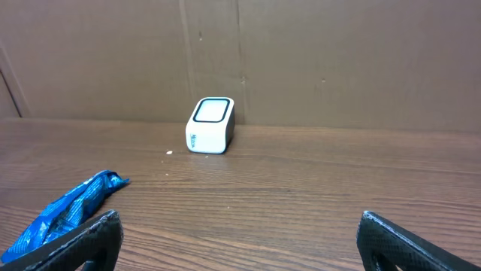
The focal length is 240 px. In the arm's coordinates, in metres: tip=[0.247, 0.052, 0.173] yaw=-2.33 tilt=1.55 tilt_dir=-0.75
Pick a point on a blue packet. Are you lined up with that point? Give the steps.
Blue packet: pixel (71, 210)
Where the gripper would land if lowered straight down: below the image
Error right in the image ≈ -0.250 m
Error up in the image ≈ 0.188 m
Image right, in the arm's axes = (cos(yaw), sin(yaw)) = (cos(-2.33), sin(-2.33)) = (-0.688, -0.725)
Image up, in the arm's axes = (-sin(yaw), cos(yaw)) = (0.725, -0.688)
Move = error right · image right + error up · image up = -0.250 · (-0.688, -0.725) + 0.188 · (0.725, -0.688) = (0.308, 0.052) m
New position = tip + move = (0.247, 0.052) + (0.308, 0.052) = (0.555, 0.104) m
Distance to move = √(0.308² + 0.052²) = 0.312 m
Lined up (within 0.02 m)? 0.312 ≥ 0.02, so no
